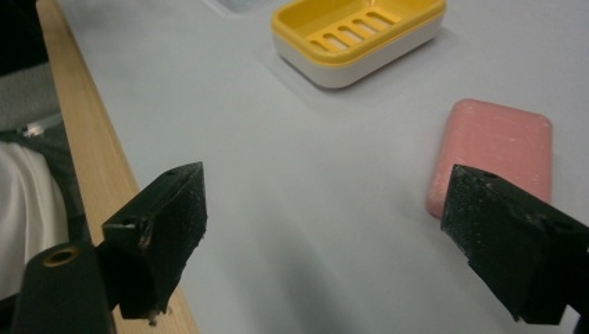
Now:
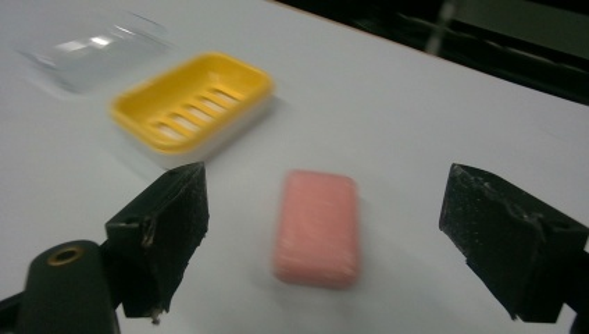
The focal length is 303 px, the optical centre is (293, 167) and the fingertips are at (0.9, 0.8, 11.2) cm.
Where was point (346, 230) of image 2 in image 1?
[535, 172]
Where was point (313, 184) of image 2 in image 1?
[492, 117]
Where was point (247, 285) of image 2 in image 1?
[394, 214]
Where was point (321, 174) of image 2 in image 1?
[504, 107]
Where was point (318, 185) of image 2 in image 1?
[500, 119]
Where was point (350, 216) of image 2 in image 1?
[543, 158]
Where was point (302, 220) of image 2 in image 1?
[474, 152]
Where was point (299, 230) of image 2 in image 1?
[467, 161]
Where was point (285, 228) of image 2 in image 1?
[447, 157]
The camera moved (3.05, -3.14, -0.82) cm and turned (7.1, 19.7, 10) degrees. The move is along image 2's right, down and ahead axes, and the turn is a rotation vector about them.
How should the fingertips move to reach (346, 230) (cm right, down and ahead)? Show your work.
Same point in image 1: (535, 172)
Lens distortion: small
Corrected for the turn = (535, 172) rotated by (-7.1, -19.7, -10) degrees = (398, 179)
Shift in x = 398 − 346 = 52 px
Pixels from centre = 398 − 293 = 105 px
Depth = (focal length × move right − pixels from centre × move ahead) ÷ shift = (303 × 3.05 − 105 × (-0.82)) ÷ 52 = (924.15 − (-86.1)) ÷ 52 = 1010.25 ÷ 52 = 19.4 cm
Right of the camera = (x − centre x) × depth ÷ focal length = (346 − 293) × 19.4 ÷ 303 = 3.4 cm
Down from the camera = (y − centre y) × depth ÷ focal length = (230 − 167) × 19.4 ÷ 303 = 4.0 cm
Offset = (right, down, depth) − fingertips = (3.4, 4.0, 19.4) − (0.9, 0.8, 11.2) = (2.5, 3.2, 8.2) cm
Between the fingers? no
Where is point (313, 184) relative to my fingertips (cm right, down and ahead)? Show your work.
Same point in image 1: (492, 117)
Lens distortion: small
Corrected for the turn = (492, 117) rotated by (-7.1, -19.7, -10) degrees = (358, 139)
Shift in x = 358 − 313 = 45 px
Pixels from centre = 358 − 293 = 65 px
Depth = (focal length × move right − pixels from centre × move ahead) ÷ shift = (303 × 3.05 − 65 × (-0.82)) ÷ 45 = (924.15 − (-53.3)) ÷ 45 = 977.45 ÷ 45 = 21.7 cm
Right of the camera = (x − centre x) × depth ÷ focal length = (313 − 293) × 21.7 ÷ 303 = 1.4 cm
Down from the camera = (y − centre y) × depth ÷ focal length = (184 − 167) × 21.7 ÷ 303 = 1.2 cm
Offset = (right, down, depth) − fingertips = (1.4, 1.2, 21.7) − (0.9, 0.8, 11.2) = (0.5, 0.4, 10.5) cm
Between the fingers? no
